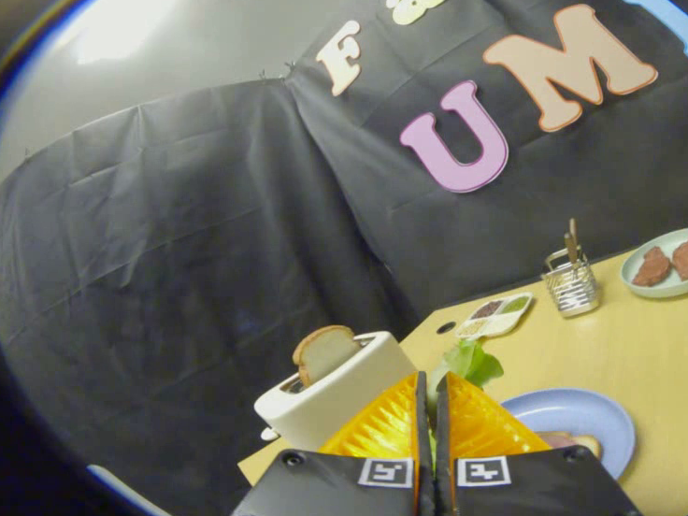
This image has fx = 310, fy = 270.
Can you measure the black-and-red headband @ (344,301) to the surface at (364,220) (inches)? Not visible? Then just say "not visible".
not visible
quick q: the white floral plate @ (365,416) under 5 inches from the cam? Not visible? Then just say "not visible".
not visible
Using depth, how far is the surface at (412,470) from the surface at (516,306) (inches)?
25.3
Point to a wooden table. Not visible? Then just say "not visible".
(672,357)
How far is the plate @ (579,417) from the surface at (209,271) (inches)? Not visible? Then just say "not visible".
37.8
